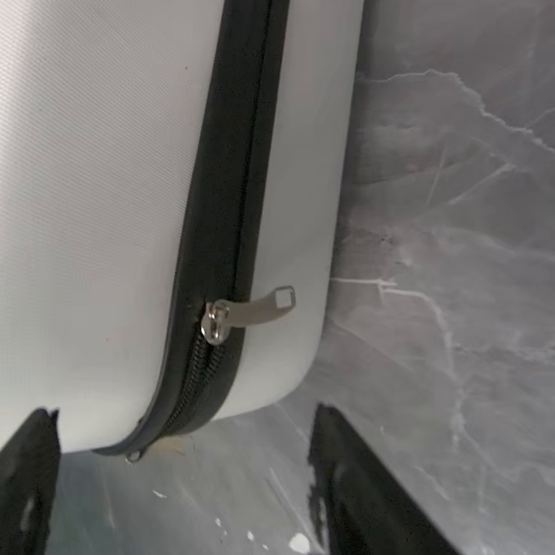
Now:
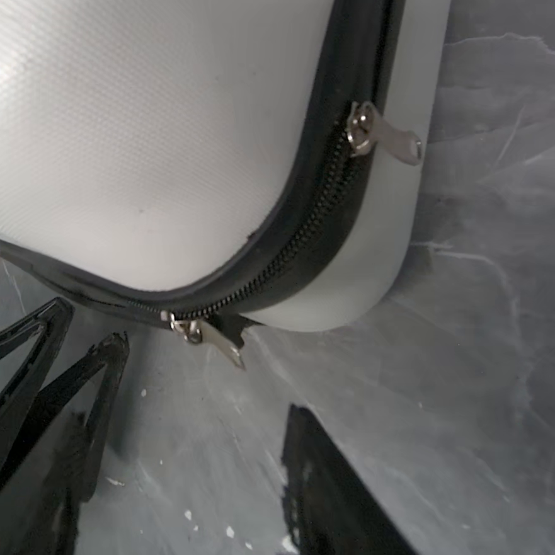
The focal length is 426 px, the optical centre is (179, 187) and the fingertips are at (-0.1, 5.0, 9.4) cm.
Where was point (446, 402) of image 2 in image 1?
[401, 425]
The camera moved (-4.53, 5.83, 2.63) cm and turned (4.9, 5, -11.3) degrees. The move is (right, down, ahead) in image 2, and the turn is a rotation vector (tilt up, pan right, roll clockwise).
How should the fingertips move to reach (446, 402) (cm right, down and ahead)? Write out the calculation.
Match in image 1: (401, 425)
Lens distortion: small
With the camera's turn undone = (401, 425) rotated by (-4.9, -5, 11.3) degrees = (312, 502)
Shift in x = 312 − 446 = -134 px
Pixels from centre = 312 − 179 = 133 px
Depth = (focal length × move right − pixels from centre × move ahead) ÷ shift = (426 × (-4.53) − 133 × 2.63) ÷ (-134) = (-1929.78 − 349.79) ÷ (-134) = -2279.57 ÷ (-134) = 17.0 cm
Right of the camera ≈ 10.6 cm
Down from the camera ≈ 8.1 cm
From the fingertips = (right, down, depth) − fingertips = (10.6, 8.1, 17.0) − (-0.1, 5.0, 9.4) = (10.7, 3.1, 7.6) cm
Would the fingertips close on that exact spot? no
